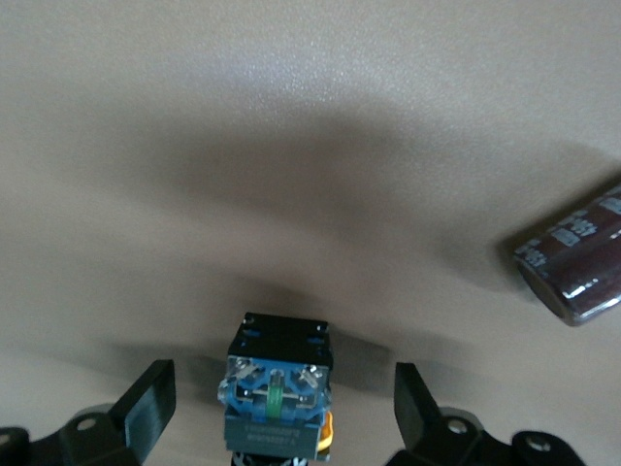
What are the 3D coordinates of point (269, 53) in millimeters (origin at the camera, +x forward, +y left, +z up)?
(117, 14, 57)

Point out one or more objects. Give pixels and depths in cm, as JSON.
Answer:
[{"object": "red button", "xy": [278, 393], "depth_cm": 12.3}]

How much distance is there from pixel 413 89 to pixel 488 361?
10.7 centimetres

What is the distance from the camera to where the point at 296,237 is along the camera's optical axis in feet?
0.440

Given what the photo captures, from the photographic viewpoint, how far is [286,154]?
0.126 m

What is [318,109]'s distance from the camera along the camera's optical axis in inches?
4.78

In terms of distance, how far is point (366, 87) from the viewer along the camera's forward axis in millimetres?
119

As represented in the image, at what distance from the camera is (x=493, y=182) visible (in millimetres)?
126

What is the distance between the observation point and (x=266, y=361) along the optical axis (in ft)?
0.396

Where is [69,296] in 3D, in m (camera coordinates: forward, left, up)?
(0.144, 0.094, -0.024)

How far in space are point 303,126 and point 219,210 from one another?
0.134ft

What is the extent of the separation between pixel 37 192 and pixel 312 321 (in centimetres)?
11.0

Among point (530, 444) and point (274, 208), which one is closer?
point (530, 444)

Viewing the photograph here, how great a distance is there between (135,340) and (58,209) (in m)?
0.057

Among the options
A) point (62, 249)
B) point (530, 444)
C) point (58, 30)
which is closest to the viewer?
point (530, 444)

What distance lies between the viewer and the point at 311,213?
5.18 inches

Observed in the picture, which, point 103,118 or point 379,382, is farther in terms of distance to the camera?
point 379,382

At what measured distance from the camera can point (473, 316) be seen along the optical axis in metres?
0.141
